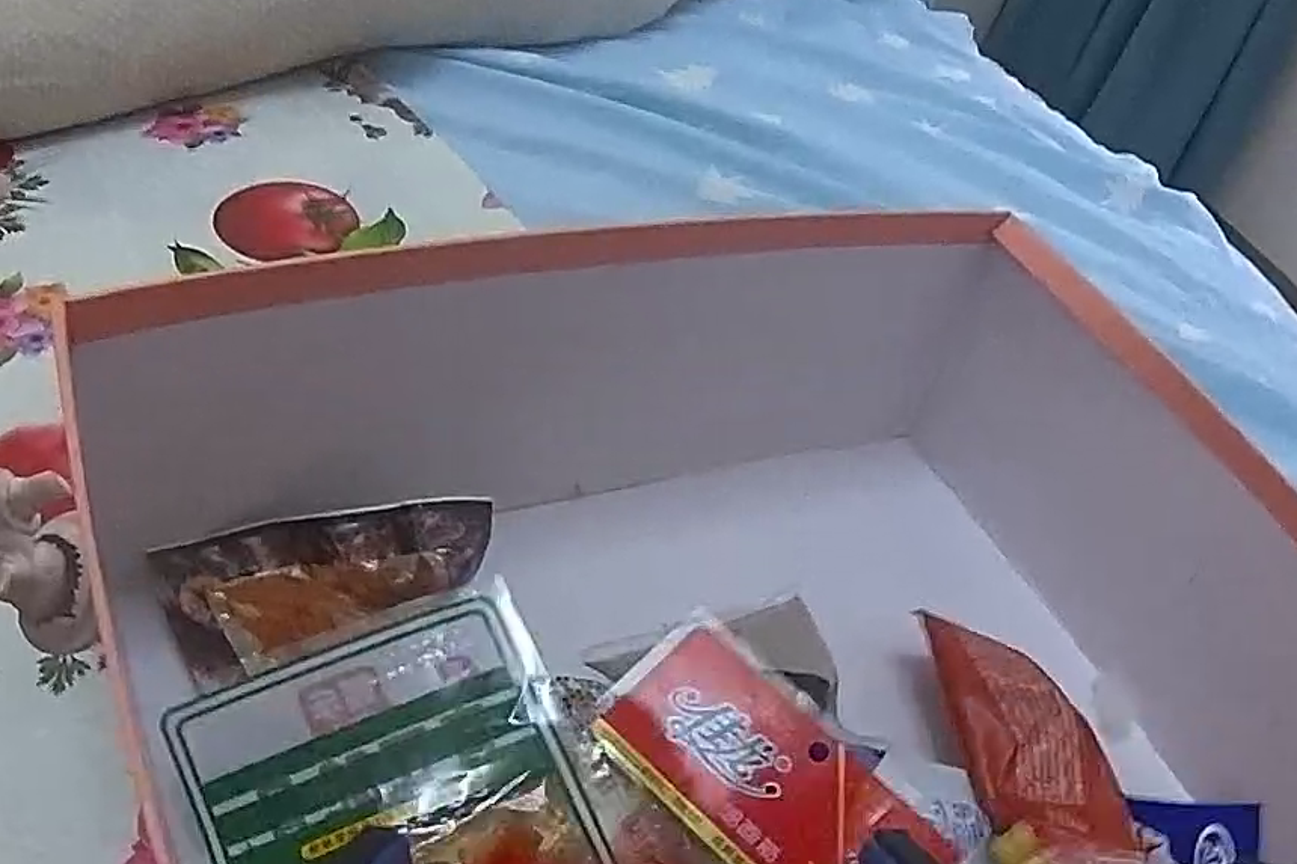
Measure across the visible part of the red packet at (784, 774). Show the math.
Physical span: about 4.9 cm
Edges: (712, 850), (830, 727)
Span in the image = sqrt((830 - 712)^2 + (850 - 727)^2) = 170 px
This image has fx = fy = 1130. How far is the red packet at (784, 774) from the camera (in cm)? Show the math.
Depth = focal length * physical span / span in the image = 1130 * 4.9 / 170 = 32.6 cm
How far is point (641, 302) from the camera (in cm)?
35.4
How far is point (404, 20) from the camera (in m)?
0.58
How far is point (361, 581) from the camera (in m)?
0.33
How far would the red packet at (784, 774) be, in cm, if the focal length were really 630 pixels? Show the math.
Depth = focal length * physical span / span in the image = 630 * 4.9 / 170 = 18.2 cm
